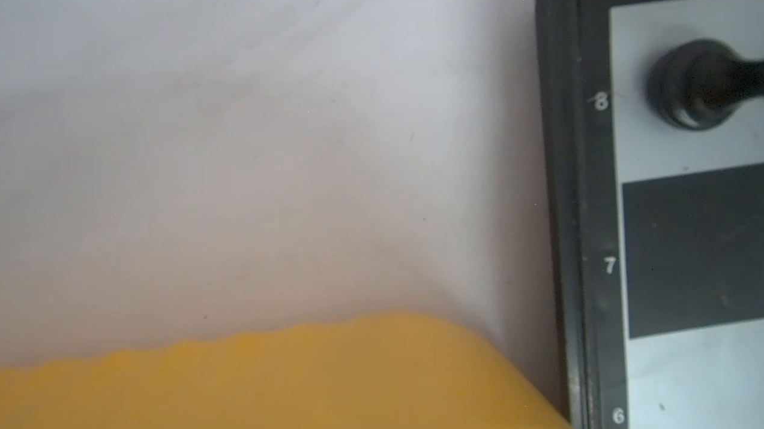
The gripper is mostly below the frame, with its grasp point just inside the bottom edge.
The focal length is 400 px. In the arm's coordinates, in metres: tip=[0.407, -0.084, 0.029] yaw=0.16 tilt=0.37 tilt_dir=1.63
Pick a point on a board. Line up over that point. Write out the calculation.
Board: at (752, 345)
Going straight down, the gripper lands at: (358, 364)
Error right in the picture ≈ 0.094 m
Error up in the picture ≈ 0.012 m
Picture right, in the arm's axes = (cos(yaw), sin(yaw)) = (cos(0.16), sin(0.16)) = (0.987, 0.159)
Picture up, in the arm's axes = (-sin(yaw), cos(yaw)) = (-0.159, 0.987)
Move = error right · picture right + error up · picture up = 0.094 · (0.987, 0.159) + 0.012 · (-0.159, 0.987) = (0.091, 0.027) m
Target = tip + move = (0.407, -0.084) + (0.091, 0.027) = (0.498, -0.057) m
Distance to move = √(0.091² + 0.027²) = 0.095 m
Lined up before the move (within 0.02 m)? 0.095 ≥ 0.02, so no
